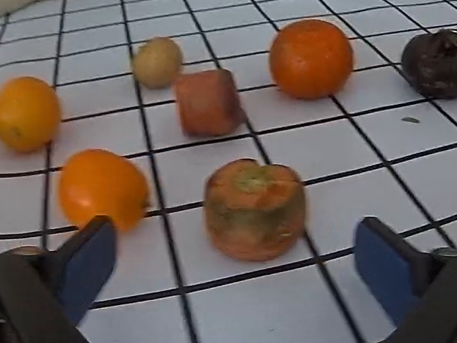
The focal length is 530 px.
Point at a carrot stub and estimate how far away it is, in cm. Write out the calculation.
Pixel: (254, 210)
Edges: (204, 210), (306, 210)
Span in pixels = 306 − 204 = 102 px
Actual span ≈ 3.4 cm
Distance from the camera = focal length × actual span / span in pixels = 530 × 3.4 / 102 = 17.7 cm
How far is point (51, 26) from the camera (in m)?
0.375
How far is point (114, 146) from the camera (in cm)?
24.0
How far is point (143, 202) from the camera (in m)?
0.187
